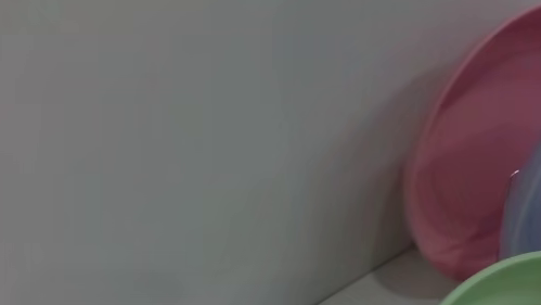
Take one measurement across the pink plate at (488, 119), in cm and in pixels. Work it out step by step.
Actual size ≈ 17.1 cm
Opposite edges: (431, 262), (529, 11)
Size in the image = √((529 - 431)² + (262 - 11)²) = 269 px
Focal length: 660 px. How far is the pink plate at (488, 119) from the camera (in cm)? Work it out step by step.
Distance = focal length × actual size / size in the image = 660 × 17.1 / 269 = 42.0 cm
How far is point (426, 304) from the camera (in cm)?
48.5
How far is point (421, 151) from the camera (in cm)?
41.6
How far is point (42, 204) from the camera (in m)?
0.338
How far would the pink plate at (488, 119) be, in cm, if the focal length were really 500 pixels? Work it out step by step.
Distance = focal length × actual size / size in the image = 500 × 17.1 / 269 = 31.8 cm
